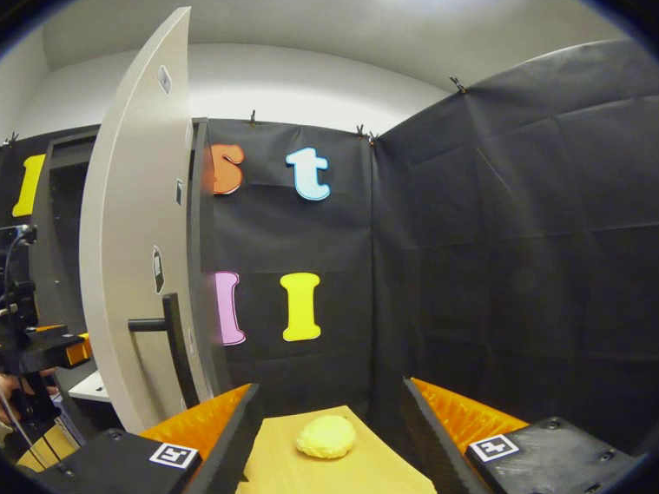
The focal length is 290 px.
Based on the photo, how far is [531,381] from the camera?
46.4 cm

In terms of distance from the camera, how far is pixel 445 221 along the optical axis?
2.588ft

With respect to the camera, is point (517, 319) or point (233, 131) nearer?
point (517, 319)

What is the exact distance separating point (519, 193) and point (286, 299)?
842mm

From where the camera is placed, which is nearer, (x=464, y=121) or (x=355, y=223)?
(x=464, y=121)

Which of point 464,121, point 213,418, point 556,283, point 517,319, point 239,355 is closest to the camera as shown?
point 213,418

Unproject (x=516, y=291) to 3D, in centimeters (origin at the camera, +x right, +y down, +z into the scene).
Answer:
(45.4, 11.6, 56.1)

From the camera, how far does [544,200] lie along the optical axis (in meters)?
0.50

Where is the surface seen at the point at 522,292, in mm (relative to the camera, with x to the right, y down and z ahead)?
(462, 116, 545)

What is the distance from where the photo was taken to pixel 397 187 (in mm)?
1013

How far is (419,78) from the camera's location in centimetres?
175.6

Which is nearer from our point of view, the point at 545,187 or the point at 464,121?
the point at 545,187

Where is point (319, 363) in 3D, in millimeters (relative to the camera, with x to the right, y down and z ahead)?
(-36, 512, 997)

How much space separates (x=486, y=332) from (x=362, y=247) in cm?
62.3

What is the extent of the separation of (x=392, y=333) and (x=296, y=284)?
1.362 ft

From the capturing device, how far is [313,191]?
1.07 m

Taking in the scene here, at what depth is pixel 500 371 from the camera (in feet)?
1.82

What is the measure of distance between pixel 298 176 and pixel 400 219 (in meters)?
0.43

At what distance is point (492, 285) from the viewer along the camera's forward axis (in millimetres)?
626

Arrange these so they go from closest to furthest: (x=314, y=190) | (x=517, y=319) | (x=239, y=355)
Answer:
(x=517, y=319)
(x=239, y=355)
(x=314, y=190)

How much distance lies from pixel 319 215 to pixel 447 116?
627mm

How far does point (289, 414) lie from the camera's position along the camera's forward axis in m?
0.93
